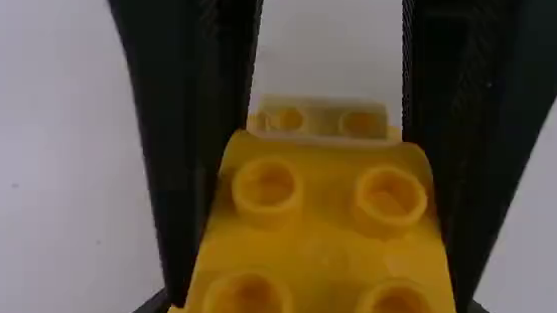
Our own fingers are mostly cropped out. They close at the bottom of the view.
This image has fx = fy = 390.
**Question:** Compute the displacement from the fingertips to the yellow block at column 319, row 298 in the end-effector frame.
**Answer:** Right: 0.1 centimeters, then up: 3.5 centimeters, then back: 3.2 centimeters

